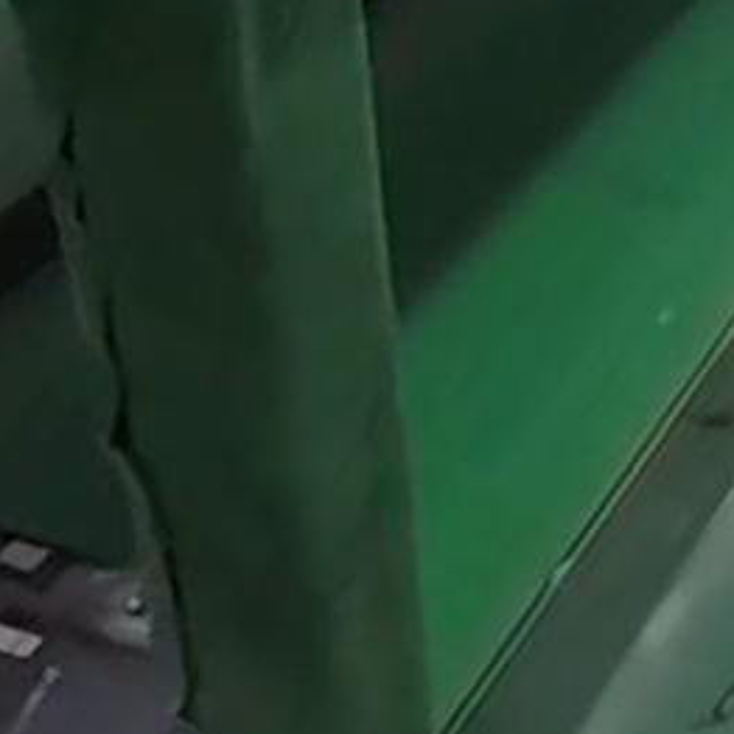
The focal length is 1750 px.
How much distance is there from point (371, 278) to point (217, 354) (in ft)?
0.123

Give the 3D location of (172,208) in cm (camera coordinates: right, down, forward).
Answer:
(-3.4, -2.8, 31.8)

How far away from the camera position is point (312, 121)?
0.321 meters

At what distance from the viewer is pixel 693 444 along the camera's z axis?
706 mm

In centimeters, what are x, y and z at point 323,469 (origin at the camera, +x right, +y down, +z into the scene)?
(-0.9, 2.1, 35.6)

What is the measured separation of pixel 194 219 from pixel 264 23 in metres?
0.040

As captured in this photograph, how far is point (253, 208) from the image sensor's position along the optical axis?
0.313 meters

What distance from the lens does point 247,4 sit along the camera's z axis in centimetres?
29.1

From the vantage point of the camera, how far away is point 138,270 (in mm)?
329

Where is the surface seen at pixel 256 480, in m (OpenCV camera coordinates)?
(-0.022, 0.023, 0.356)

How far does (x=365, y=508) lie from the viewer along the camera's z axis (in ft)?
1.221

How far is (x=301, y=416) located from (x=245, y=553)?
0.041 metres

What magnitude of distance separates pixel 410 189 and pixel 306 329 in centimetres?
98.3

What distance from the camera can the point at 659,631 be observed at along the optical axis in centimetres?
62.0

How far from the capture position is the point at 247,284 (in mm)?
325

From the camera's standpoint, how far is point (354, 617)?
38.3 centimetres

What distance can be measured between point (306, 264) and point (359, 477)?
0.058 meters

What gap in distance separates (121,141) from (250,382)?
0.179 feet
